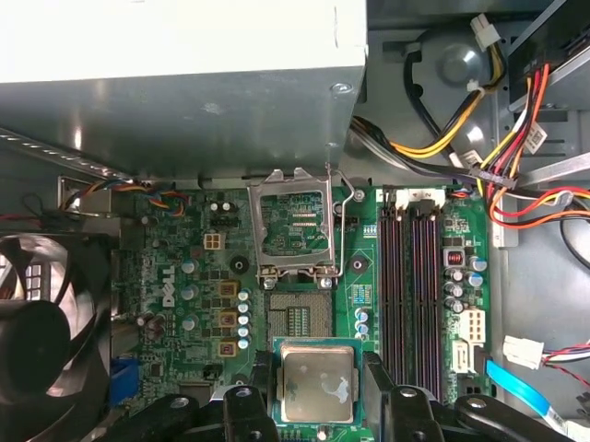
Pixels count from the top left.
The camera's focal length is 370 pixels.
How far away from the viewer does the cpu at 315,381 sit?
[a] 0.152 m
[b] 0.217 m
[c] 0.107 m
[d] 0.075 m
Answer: [a] 0.152 m
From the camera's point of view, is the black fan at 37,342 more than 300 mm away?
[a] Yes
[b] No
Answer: [b] No
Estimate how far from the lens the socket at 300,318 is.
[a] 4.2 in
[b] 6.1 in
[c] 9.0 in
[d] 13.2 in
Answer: [c] 9.0 in
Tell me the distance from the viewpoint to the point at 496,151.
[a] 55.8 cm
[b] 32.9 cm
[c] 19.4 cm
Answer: [c] 19.4 cm
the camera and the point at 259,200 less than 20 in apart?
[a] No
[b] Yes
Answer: [b] Yes
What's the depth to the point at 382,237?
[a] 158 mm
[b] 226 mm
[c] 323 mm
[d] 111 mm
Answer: [b] 226 mm
